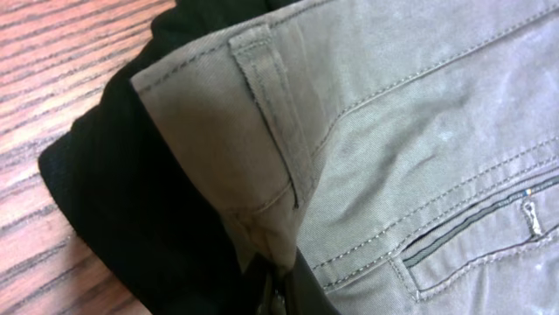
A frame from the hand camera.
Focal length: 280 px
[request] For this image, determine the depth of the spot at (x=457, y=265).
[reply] 10.7 cm
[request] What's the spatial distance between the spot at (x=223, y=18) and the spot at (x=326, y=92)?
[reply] 4.5 cm
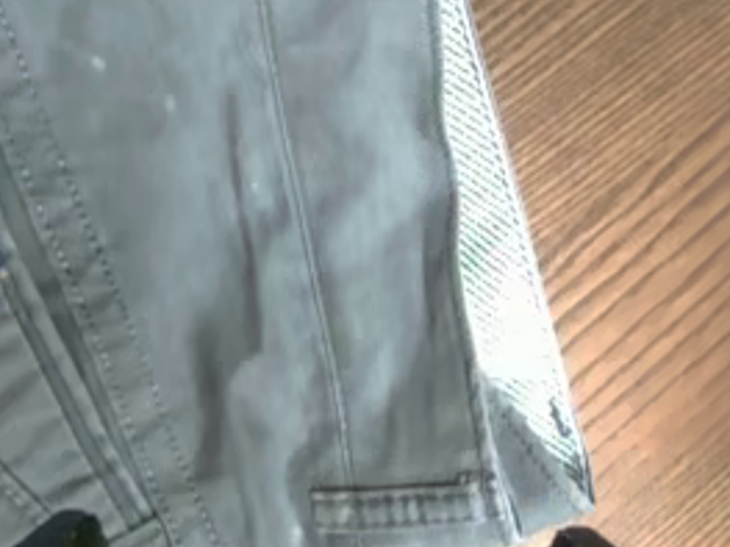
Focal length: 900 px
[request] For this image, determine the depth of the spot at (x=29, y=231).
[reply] 20.8 cm
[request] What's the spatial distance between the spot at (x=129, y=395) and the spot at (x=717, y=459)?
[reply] 21.0 cm
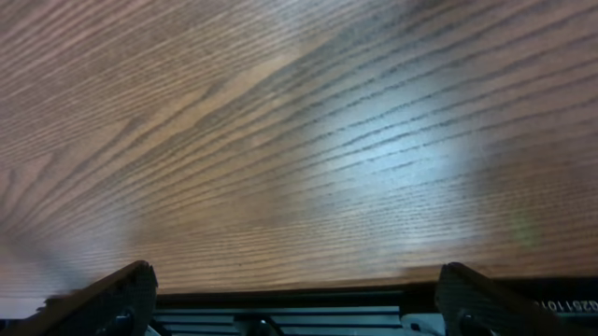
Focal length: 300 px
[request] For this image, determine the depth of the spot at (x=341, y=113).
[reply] 17.3 cm
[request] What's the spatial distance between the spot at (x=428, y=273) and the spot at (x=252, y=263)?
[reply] 15.1 cm
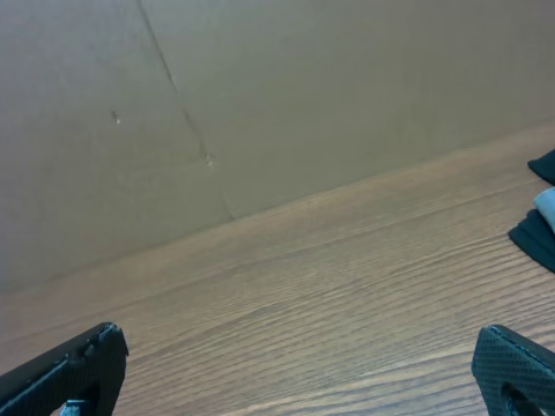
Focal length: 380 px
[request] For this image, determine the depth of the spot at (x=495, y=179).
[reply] 48.3 cm
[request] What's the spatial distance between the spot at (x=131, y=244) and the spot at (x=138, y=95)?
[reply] 25.7 cm
